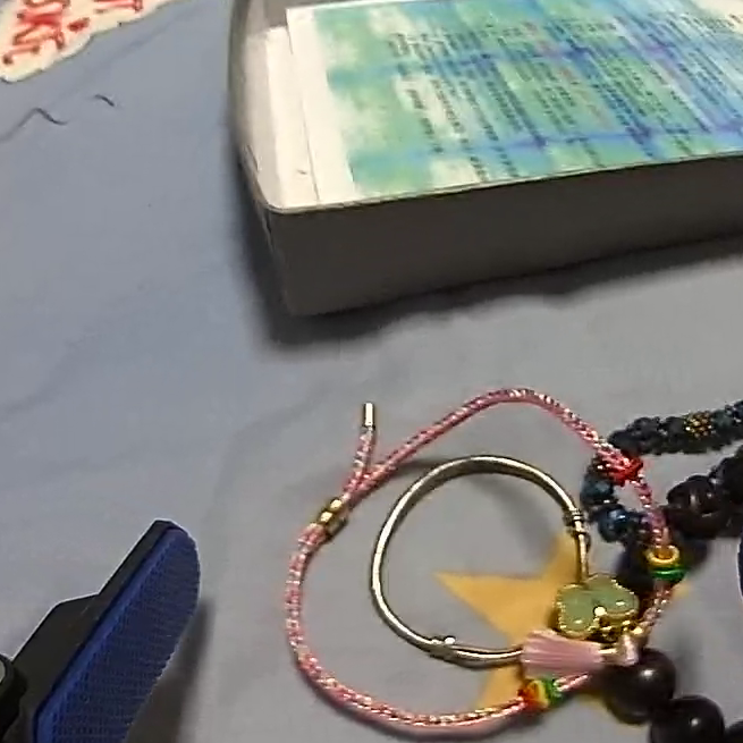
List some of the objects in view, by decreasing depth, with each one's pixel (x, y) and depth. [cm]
1. silver bangle bracelet: [445, 648], 12.8 cm
2. pink braided bracelet: [560, 666], 12.0 cm

